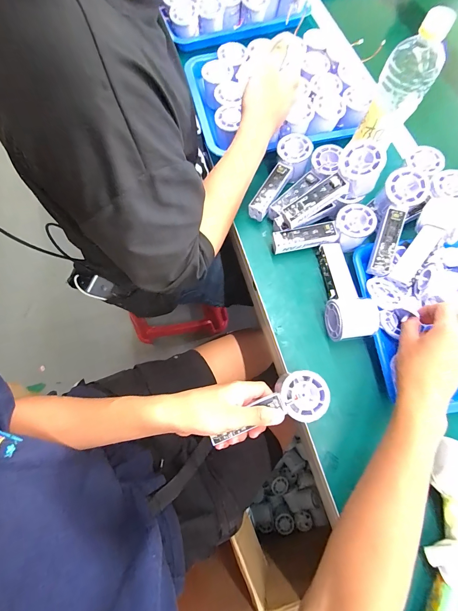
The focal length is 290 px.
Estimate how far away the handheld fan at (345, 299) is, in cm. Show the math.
Edges: (338, 243), (347, 339)
Physical size ~ 14.3 cm
Apparent size = sqrt((347 - 338)**2 + (339 - 243)**2) = 96 px
Distance = focal length * physical size / apparent size = 290 * 14.3 / 96 = 43.2 cm
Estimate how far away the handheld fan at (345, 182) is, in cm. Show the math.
Edges: (370, 140), (282, 230)
Physical size ~ 18.6 cm
Apparent size = sqrt((370 - 282)**2 + (230 - 140)**2) = 126 px
Distance = focal length * physical size / apparent size = 290 * 18.6 / 126 = 42.8 cm
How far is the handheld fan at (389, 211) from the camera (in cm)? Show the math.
Edges: (422, 171), (369, 274)
Physical size ~ 17.3 cm
Apparent size = sqrt((422 - 369)**2 + (274 - 171)**2) = 116 px
Distance = focal length * physical size / apparent size = 290 * 17.3 / 116 = 43.2 cm
